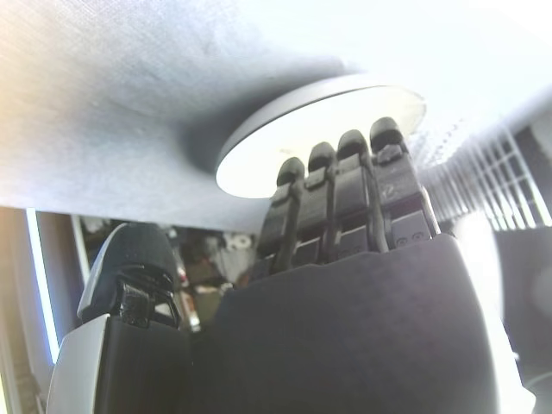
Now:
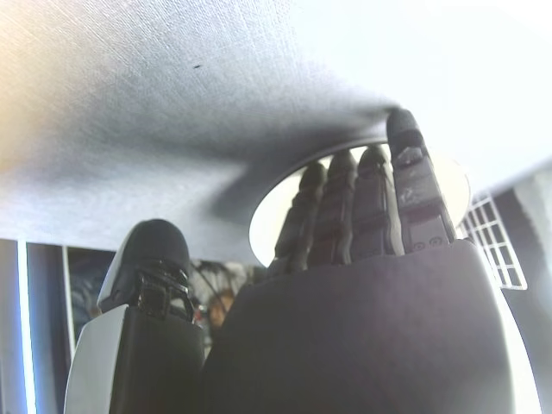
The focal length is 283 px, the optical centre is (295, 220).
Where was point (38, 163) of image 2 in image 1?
out of view
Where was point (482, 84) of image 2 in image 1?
out of view
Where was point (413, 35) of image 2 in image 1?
out of view
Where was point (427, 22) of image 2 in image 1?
out of view
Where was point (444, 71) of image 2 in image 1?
out of view
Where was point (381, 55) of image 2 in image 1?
out of view
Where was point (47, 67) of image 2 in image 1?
out of view
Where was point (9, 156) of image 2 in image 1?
out of view
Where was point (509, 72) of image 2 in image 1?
out of view
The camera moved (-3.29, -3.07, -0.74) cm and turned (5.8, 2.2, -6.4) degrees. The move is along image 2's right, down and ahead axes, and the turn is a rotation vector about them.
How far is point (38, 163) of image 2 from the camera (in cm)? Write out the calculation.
Same point in image 1: out of view, so can't triangulate
Estimated depth: about 14.5 cm
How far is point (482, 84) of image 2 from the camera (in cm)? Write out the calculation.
Same point in image 1: out of view, so can't triangulate
Estimated depth: about 15.9 cm
